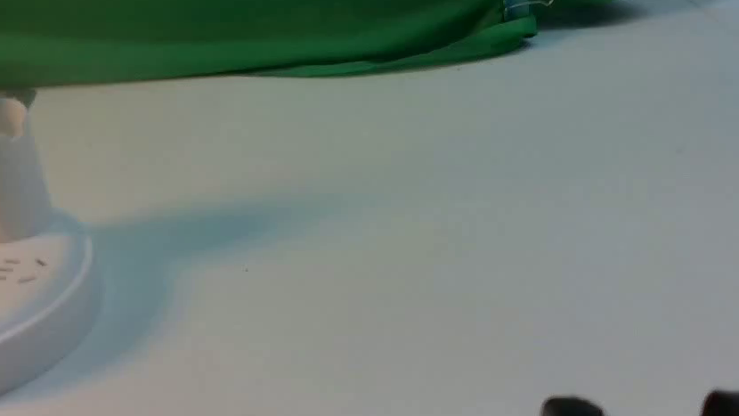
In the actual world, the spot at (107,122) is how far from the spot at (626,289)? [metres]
Roughly 0.365 m.
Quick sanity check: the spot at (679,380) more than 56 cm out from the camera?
No.
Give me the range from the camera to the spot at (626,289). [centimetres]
Roughly 39.3 cm.
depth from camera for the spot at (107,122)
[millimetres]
Roughly 563 mm.
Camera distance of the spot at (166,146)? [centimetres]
Roughly 53.0 cm.
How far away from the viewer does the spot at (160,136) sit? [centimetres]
Roughly 54.2 cm.
